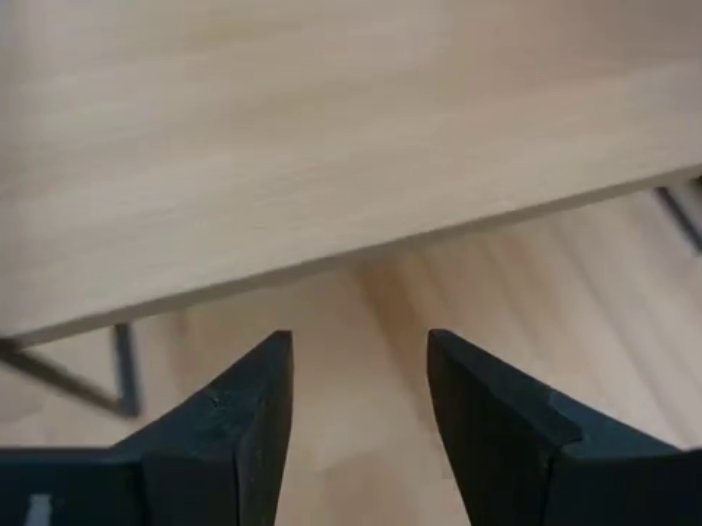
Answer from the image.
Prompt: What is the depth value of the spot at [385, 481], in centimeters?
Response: 26.7 cm or so.

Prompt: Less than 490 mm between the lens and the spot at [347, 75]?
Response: yes

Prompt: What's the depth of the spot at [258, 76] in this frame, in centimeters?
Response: The spot at [258, 76] sits about 19.6 cm away.

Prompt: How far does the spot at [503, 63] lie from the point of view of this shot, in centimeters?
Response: It's about 21.3 cm away.

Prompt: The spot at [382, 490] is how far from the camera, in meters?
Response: The spot at [382, 490] sits about 0.264 m away.

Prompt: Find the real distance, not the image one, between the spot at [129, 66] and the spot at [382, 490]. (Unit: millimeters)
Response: Around 247 mm.

